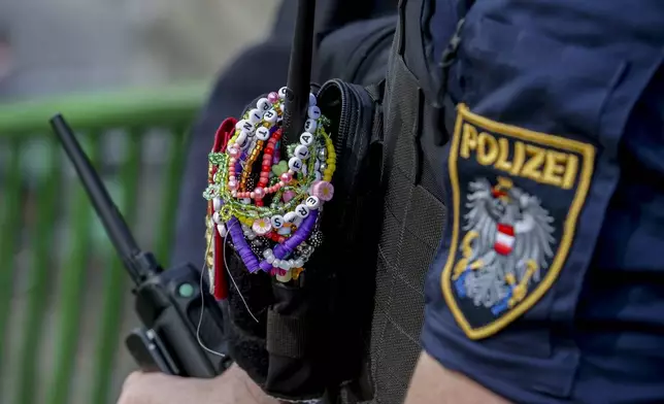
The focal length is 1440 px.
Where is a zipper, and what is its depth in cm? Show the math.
Location: (352, 140)
Edge pixels: (347, 241), (354, 85)
Size in pixels = √((354 − 347)² + (241 − 85)²) = 156 px
Physical size ≈ 7.8 cm
Distance from the camera = focal length × physical size ÷ size in pixels = 1440 × 7.8 ÷ 156 = 72.0 cm
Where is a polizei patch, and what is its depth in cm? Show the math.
Location: (509, 219)
Edge pixels: (483, 336), (528, 130)
Size in pixels = √((528 − 483)² + (336 − 130)²) = 211 px
Physical size ≈ 8.8 cm
Distance from the camera = focal length × physical size ÷ size in pixels = 1440 × 8.8 ÷ 211 = 60.1 cm
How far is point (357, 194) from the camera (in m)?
0.722
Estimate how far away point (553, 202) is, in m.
0.592
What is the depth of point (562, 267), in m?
0.593
